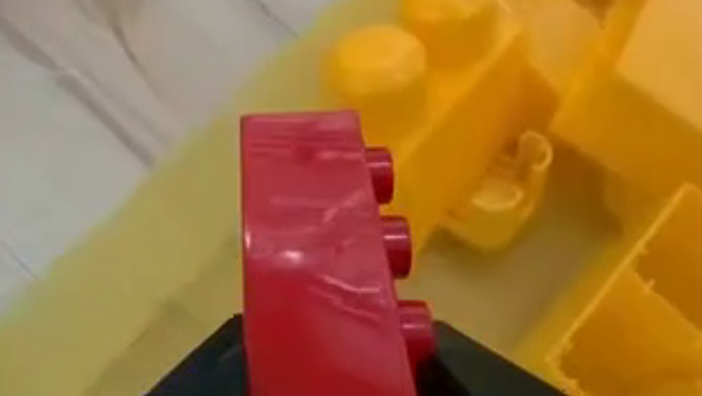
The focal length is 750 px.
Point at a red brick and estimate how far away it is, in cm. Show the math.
Position in the image: (325, 321)
Opposite edges: (246, 355), (431, 348)
Span in pixels = sqrt((431 - 246)**2 + (355 - 348)**2) = 185 px
Physical span ~ 2.3 cm
Distance = focal length * physical span / span in pixels = 750 * 2.3 / 185 = 9.3 cm
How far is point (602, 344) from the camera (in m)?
0.171
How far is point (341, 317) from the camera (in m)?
0.092
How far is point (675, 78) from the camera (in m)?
0.189
